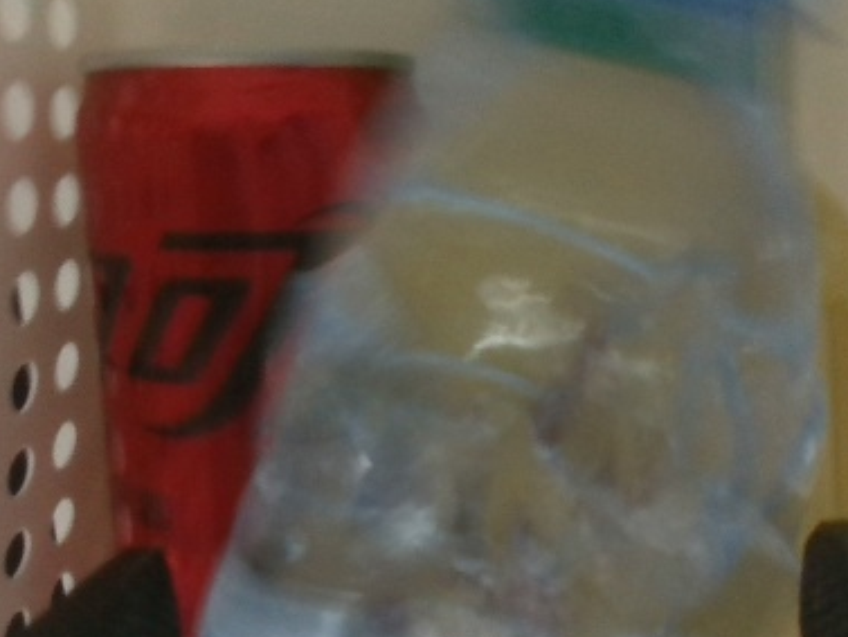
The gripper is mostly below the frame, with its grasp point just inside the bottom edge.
The distance from the gripper fingertips to the red can at 208,307 is what? Tell me briefly. My estimate: 0.070 meters.
Could you estimate how far the yellow juice bottle at 844,354 is from the camera? Tell me briefly. Approximately 0.199 meters.
The gripper needs to line up with the yellow juice bottle at 844,354; what side-to-side move does that take? Tell me briefly. Approximately 0.070 meters to the right.
